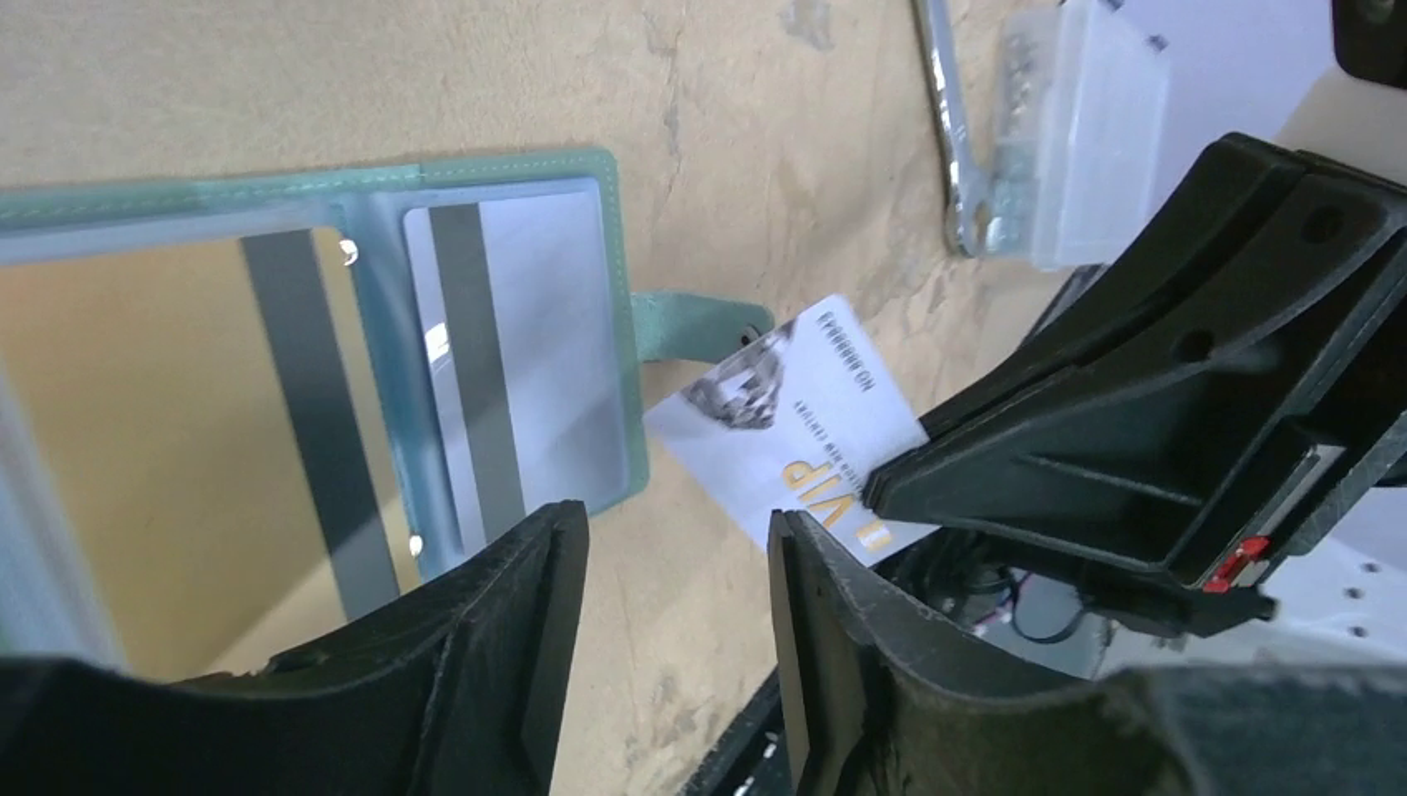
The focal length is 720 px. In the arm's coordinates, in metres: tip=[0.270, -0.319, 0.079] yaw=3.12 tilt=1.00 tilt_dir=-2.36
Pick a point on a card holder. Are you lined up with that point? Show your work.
Card holder: pixel (319, 355)
Going straight down, the gripper lands at: (518, 465)
Offset right in the picture ~ -0.050 m
Offset up in the picture ~ 0.034 m
Picture right, in the arm's axes = (cos(yaw), sin(yaw)) = (cos(3.12), sin(3.12)) = (-1.000, 0.022)
Picture up, in the arm's axes = (-sin(yaw), cos(yaw)) = (-0.022, -1.000)
Move = offset right * picture right + offset up * picture up = -0.050 * (-1.000, 0.022) + 0.034 * (-0.022, -1.000) = (0.049, -0.035) m
Target = tip + move = (0.270, -0.319) + (0.049, -0.035) = (0.319, -0.354) m
Distance to move = sqrt(0.049**2 + (-0.035)**2) = 0.060 m
Lined up (within 0.02 m)? 0.060 >= 0.02, so no
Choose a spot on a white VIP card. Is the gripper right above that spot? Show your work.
White VIP card: pixel (778, 430)
Going straight down, the gripper lands at: (518, 465)
Offset right in the picture ~ 0.037 m
Offset up in the picture ~ 0.013 m
Picture right, in the arm's axes = (cos(yaw), sin(yaw)) = (cos(3.12), sin(3.12)) = (-1.000, 0.022)
Picture up, in the arm's axes = (-sin(yaw), cos(yaw)) = (-0.022, -1.000)
Move = offset right * picture right + offset up * picture up = 0.037 * (-1.000, 0.022) + 0.013 * (-0.022, -1.000) = (-0.037, -0.012) m
Target = tip + move = (0.270, -0.319) + (-0.037, -0.012) = (0.233, -0.331) m
Distance to move = sqrt((-0.037)**2 + (-0.012)**2) = 0.039 m
Lined up (within 0.02 m)? 0.039 >= 0.02, so no
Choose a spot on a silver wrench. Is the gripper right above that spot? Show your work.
Silver wrench: pixel (964, 178)
Going straight down, the gripper lands at: (518, 465)
Offset right in the picture ~ 0.266 m
Offset up in the picture ~ 0.098 m
Picture right, in the arm's axes = (cos(yaw), sin(yaw)) = (cos(3.12), sin(3.12)) = (-1.000, 0.022)
Picture up, in the arm's axes = (-sin(yaw), cos(yaw)) = (-0.022, -1.000)
Move = offset right * picture right + offset up * picture up = 0.266 * (-1.000, 0.022) + 0.098 * (-0.022, -1.000) = (-0.268, -0.092) m
Target = tip + move = (0.270, -0.319) + (-0.268, -0.092) = (0.002, -0.411) m
Distance to move = sqrt((-0.268)**2 + (-0.092)**2) = 0.283 m
Lined up (within 0.02 m)? 0.283 >= 0.02, so no
